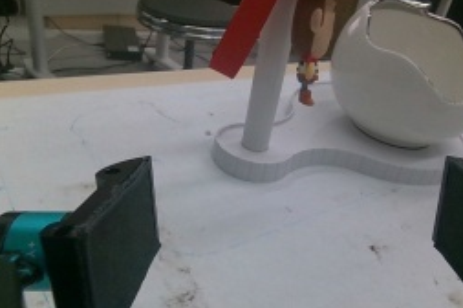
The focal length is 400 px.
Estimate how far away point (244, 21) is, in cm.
21.6
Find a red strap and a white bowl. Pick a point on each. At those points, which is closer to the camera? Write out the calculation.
Red strap: at (240, 35), depth ≈ 21.9 cm
White bowl: at (414, 79), depth ≈ 27.5 cm
Compare the depths: 21.9 < 27.5
Closer to the camera: red strap
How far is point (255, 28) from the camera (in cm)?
21.6
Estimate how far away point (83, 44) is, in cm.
210.5
